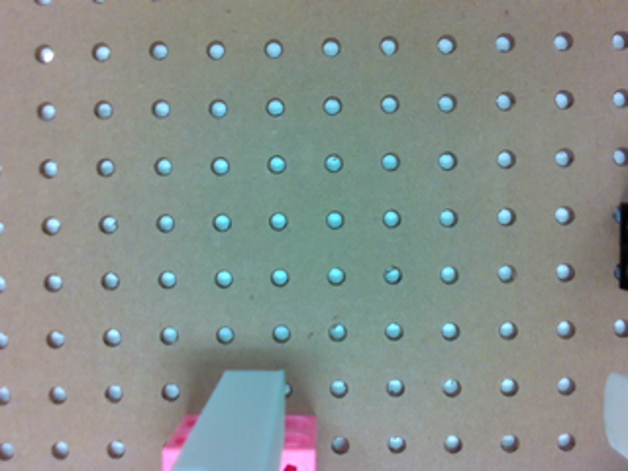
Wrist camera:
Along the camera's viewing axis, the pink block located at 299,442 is 24 centimeters out.
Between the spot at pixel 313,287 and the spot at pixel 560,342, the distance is 11 centimeters.
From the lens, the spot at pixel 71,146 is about 27 centimeters away.
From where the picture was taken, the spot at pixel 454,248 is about 27 centimeters away.
